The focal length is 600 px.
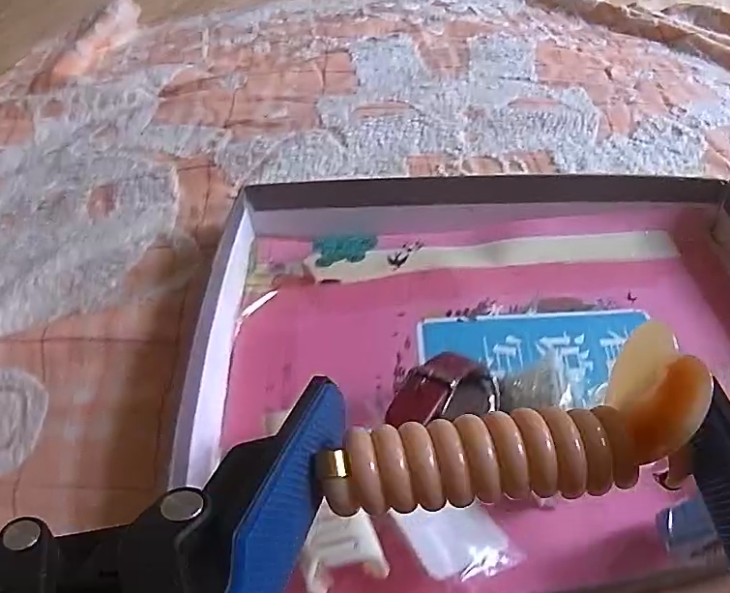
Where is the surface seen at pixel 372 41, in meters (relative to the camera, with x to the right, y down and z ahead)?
(0.000, -0.249, 0.551)

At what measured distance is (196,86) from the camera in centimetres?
49.8

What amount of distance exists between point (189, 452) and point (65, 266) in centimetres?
17.9

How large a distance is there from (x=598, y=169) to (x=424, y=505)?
0.34 metres

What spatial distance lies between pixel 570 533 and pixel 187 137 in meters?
0.38

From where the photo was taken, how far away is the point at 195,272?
1.074 ft

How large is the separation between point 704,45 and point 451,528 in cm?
59.2

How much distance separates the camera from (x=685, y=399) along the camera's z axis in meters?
0.09

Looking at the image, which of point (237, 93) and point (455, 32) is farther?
point (455, 32)

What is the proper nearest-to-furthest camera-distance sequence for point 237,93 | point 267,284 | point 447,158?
point 267,284, point 447,158, point 237,93

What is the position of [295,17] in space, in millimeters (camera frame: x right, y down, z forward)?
(-89, -302, 610)

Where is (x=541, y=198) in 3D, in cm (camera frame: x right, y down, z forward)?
(10.2, -5.7, 33.1)

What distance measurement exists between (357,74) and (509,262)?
0.26 metres

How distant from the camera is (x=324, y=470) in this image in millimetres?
102

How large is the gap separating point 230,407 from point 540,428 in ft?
0.64

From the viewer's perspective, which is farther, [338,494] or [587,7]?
[587,7]

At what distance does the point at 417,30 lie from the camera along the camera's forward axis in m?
0.57

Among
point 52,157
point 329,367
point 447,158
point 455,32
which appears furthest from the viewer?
point 455,32

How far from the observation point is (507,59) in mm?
520

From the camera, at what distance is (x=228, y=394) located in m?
0.28

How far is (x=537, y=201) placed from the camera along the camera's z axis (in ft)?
1.09

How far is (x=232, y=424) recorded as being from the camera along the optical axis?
26.5 cm

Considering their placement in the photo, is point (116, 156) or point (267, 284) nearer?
point (267, 284)
